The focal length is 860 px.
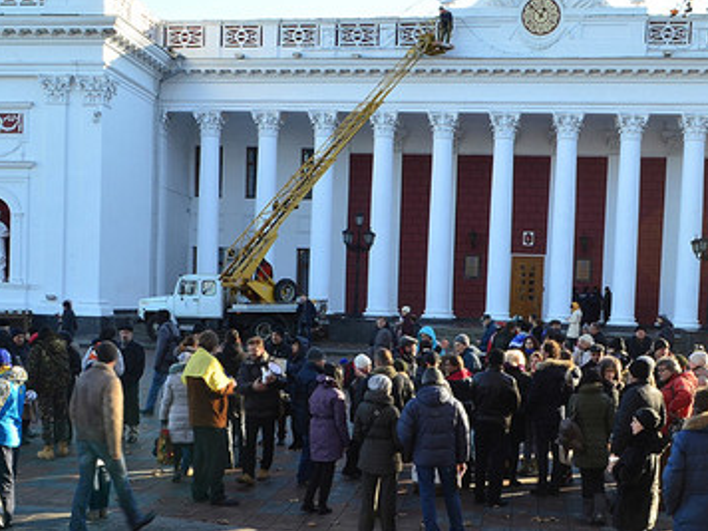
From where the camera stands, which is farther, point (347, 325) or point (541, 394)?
point (347, 325)

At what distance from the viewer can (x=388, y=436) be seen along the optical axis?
770 cm

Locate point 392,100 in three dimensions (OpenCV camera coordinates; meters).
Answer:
(1.29, -5.48, 28.57)

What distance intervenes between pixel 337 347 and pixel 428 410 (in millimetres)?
18073

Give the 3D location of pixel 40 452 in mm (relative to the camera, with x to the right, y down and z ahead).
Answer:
(-4029, 2404, 11065)

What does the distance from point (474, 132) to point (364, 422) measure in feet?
82.9

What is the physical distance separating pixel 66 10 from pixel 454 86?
12.4m

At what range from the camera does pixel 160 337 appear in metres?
13.2

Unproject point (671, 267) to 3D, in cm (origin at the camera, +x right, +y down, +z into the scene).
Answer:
(1149, 7, 3127)

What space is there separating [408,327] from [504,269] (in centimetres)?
912

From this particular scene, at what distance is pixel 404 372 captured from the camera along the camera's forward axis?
31.9ft

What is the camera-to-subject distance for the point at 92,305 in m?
26.3

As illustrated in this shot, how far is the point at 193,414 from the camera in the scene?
8.65 metres

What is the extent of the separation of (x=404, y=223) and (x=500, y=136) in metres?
5.70

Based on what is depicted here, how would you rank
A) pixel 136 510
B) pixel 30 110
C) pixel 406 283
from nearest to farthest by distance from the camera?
pixel 136 510 → pixel 30 110 → pixel 406 283

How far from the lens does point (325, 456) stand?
8.59 m

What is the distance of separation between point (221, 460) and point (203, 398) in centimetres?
77

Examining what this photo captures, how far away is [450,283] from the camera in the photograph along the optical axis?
97.7 ft

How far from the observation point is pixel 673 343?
23.6 metres

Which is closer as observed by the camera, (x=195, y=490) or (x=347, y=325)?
(x=195, y=490)

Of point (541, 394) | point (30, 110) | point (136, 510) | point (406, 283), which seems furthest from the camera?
point (406, 283)

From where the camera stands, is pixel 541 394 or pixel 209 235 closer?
pixel 541 394

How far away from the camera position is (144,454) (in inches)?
451
